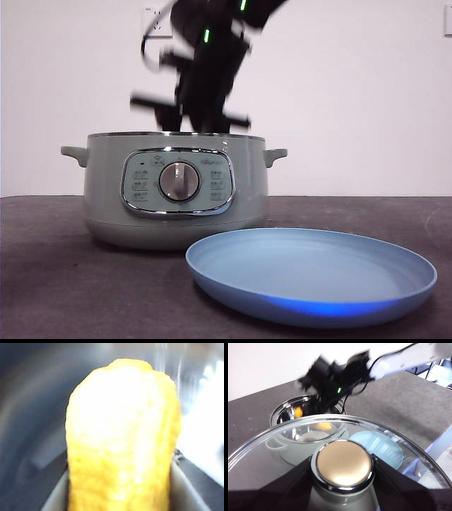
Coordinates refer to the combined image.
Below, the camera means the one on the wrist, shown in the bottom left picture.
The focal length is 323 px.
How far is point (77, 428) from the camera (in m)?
0.100
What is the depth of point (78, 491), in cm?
9.8
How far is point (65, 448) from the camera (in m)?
0.197
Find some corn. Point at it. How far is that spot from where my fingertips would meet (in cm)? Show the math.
Where the fingertips would meet: pixel (120, 454), depth ≈ 13.4 cm
Corn: pixel (123, 458), depth ≈ 9.4 cm
Forward = object depth - fingertip depth = 9.4 - 13.4 = -4.0 cm
Right of the fingertips ≈ 0.1 cm
Down from the fingertips ≈ -0.7 cm
Straight-line distance = √(forward² + right² + down²) = √((-4.0)² + 0.1² + (-0.7)²) = 4.1 cm
